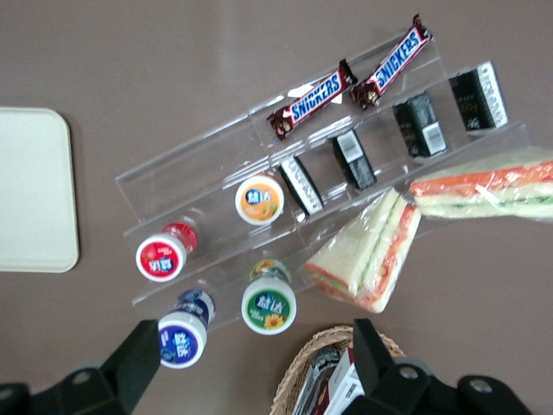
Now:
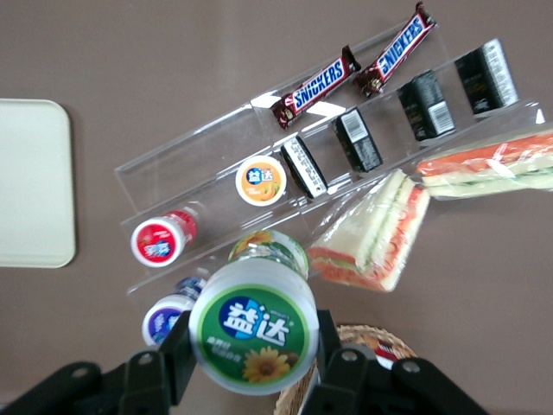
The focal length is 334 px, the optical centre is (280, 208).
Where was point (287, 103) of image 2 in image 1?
[284, 115]
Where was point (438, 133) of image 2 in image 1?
[431, 153]
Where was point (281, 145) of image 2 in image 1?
[278, 161]
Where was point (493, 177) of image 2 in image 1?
[481, 202]
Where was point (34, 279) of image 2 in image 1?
[39, 283]
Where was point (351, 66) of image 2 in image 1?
[348, 79]
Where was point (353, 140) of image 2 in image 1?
[349, 160]
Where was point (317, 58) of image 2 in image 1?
[315, 68]
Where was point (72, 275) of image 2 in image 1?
[76, 279]
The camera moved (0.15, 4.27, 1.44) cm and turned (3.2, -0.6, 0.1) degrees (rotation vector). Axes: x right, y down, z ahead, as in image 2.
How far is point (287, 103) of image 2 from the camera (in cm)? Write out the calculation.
In image 1: (284, 115)
Lens distortion: small
Without the rotation = (284, 115) rotated by (-3.2, 0.6, -0.1) degrees = (287, 135)
Parallax in y = 135 - 103 = 32 px
Pixels from centre = 135 - 208 = -73 px
Depth = (focal length * move down - pixels from centre * move ahead) / parallax = (334 * 4.27 - (-73) * 1.44) / 32 = (1426.18 - (-105.12)) / 32 = 1531.3 / 32 = 47.9 cm
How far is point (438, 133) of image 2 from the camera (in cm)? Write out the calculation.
In image 1: (431, 153)
Lens distortion: small
Without the rotation = (431, 153) rotated by (-3.2, 0.6, -0.1) degrees = (434, 172)
Parallax in y = 172 - 133 = 39 px
Pixels from centre = 172 - 208 = -36 px
Depth = (focal length * move down - pixels from centre * move ahead) / parallax = (334 * 4.27 - (-36) * 1.44) / 39 = (1426.18 - (-51.84)) / 39 = 1478.02 / 39 = 37.9 cm
